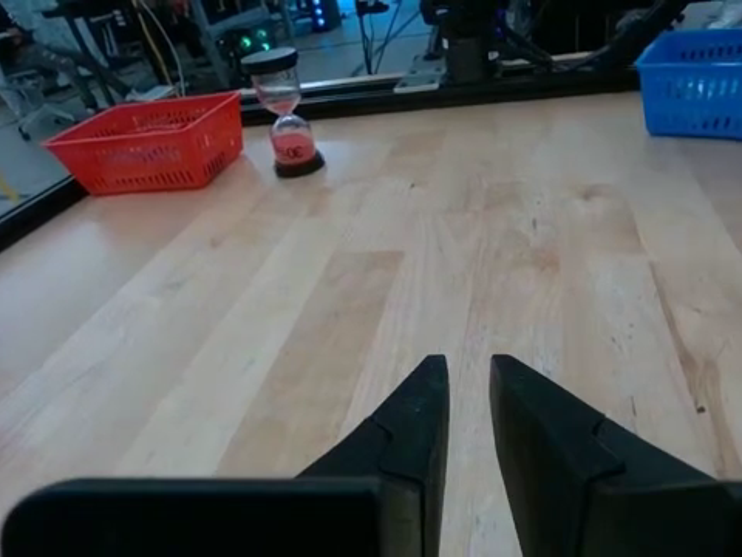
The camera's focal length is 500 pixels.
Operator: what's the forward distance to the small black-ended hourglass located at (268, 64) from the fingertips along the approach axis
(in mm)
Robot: 334 mm
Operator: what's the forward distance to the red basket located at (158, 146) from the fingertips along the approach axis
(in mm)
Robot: 350 mm
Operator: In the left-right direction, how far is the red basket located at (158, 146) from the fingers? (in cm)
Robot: left 23.7 cm
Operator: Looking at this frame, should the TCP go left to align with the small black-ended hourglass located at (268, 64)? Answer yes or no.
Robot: yes
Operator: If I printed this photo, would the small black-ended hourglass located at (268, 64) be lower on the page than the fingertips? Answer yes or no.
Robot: no
